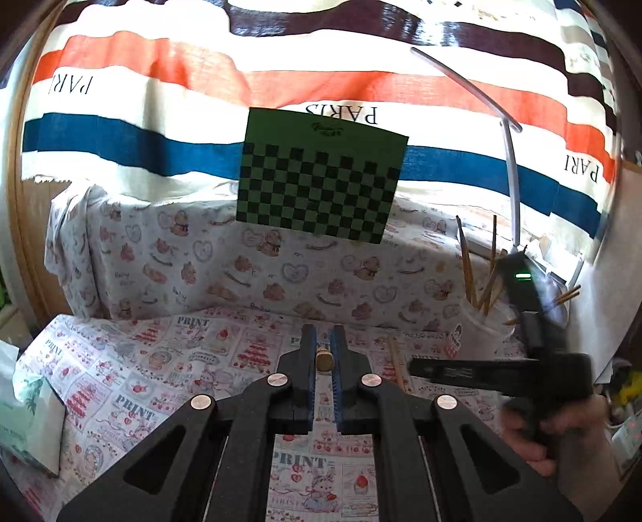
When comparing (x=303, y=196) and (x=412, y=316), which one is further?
(x=412, y=316)

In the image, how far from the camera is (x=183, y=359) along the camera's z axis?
251 mm

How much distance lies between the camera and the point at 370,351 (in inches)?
12.68

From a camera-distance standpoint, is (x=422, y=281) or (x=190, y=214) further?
(x=422, y=281)

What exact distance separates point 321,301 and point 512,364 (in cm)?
26.5

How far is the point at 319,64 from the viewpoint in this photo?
240 millimetres

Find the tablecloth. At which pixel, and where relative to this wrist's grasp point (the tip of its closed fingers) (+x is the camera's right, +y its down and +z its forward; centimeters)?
[169, 374], offset (-17.1, 8.6, 9.3)

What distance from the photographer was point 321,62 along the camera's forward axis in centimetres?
23.7

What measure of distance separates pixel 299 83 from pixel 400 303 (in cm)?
34.2

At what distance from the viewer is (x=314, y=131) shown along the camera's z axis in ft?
0.72

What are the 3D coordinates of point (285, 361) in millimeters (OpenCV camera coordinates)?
(-13, 37, 92)

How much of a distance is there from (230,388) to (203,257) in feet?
0.57

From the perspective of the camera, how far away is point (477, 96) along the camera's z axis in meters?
0.27

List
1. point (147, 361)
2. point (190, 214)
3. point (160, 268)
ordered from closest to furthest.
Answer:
point (147, 361)
point (190, 214)
point (160, 268)

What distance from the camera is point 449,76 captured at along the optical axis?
276 millimetres

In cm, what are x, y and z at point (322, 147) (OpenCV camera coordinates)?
(0.3, -12.2, 22.9)

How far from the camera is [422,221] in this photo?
0.40m
